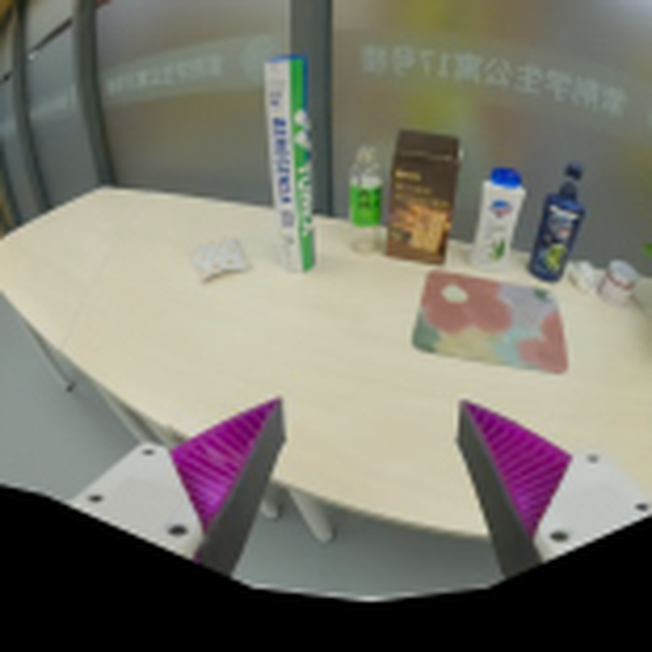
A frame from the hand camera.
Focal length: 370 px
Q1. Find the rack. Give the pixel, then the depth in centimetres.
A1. Not in view

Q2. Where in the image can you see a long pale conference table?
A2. (195, 313)

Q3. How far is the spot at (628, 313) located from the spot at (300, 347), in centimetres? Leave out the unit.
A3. 63.0

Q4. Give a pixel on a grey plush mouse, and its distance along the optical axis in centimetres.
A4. Not found

